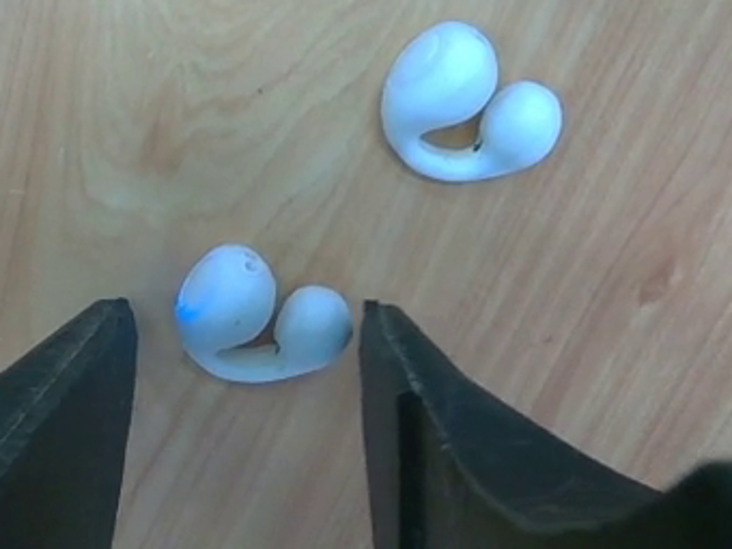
From this photo, how wide is the white earbud at (x=446, y=69) in m? No need to be exact.
Answer:
Around 0.03 meters, I'd say.
Tell me how far into the scene the white earbud at (x=446, y=69) sits, measured from the camera. Measure in m. No need to be exact.
Answer:
It's 0.13 meters away.
